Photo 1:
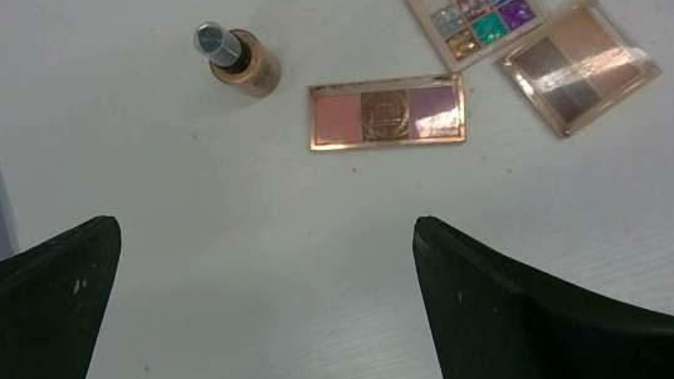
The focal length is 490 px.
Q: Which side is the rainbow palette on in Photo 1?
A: right
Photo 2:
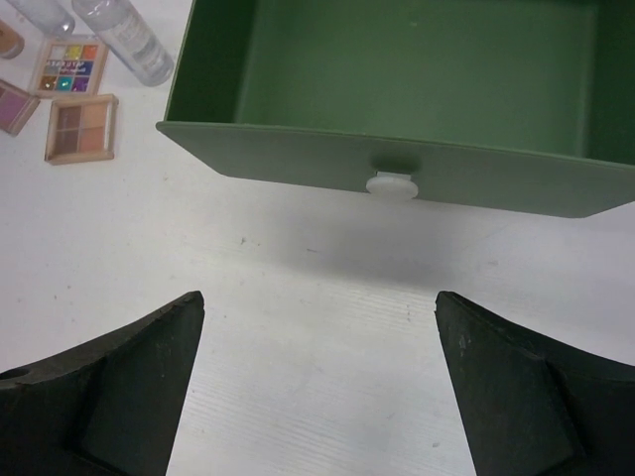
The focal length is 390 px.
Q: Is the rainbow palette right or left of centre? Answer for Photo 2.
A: left
